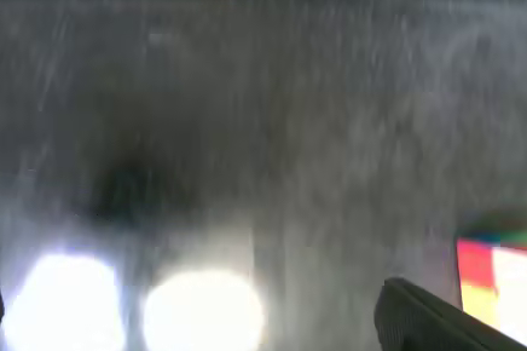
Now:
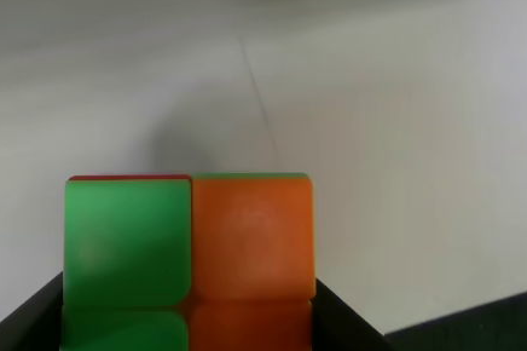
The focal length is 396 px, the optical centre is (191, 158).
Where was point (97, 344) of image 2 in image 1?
moved
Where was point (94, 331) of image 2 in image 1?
moved
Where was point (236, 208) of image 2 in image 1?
moved
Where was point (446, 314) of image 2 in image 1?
out of view
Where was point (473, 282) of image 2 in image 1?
out of view
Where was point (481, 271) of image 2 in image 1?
out of view
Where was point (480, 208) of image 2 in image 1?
out of view
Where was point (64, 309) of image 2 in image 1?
on the gripper
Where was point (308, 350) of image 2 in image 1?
on the gripper
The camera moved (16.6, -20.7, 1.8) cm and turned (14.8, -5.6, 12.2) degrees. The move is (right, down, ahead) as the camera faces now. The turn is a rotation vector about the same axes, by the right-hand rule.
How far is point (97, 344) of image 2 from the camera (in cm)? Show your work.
Match in image 1: it moved, so can't triangulate
Depth by eye ≈ 7.9 cm
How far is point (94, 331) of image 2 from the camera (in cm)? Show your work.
Match in image 1: it moved, so can't triangulate
Depth by eye ≈ 7.9 cm
